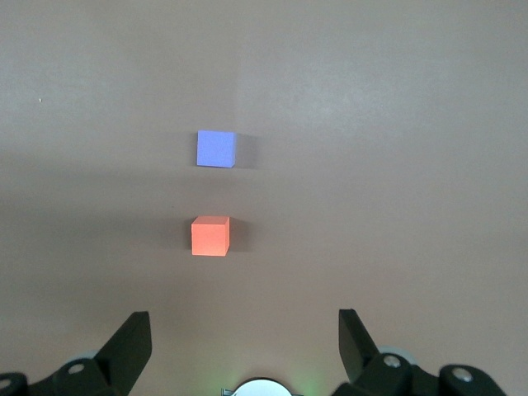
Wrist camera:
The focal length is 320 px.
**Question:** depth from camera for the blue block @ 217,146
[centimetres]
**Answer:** The distance between the lens and the blue block @ 217,146 is 54.8 cm.

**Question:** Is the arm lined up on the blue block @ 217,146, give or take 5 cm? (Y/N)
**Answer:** N

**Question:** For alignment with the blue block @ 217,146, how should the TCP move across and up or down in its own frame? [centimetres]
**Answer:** The alignment correction needed for the blue block @ 217,146 in the tool frame is 6.9 cm left and 10.5 cm up.

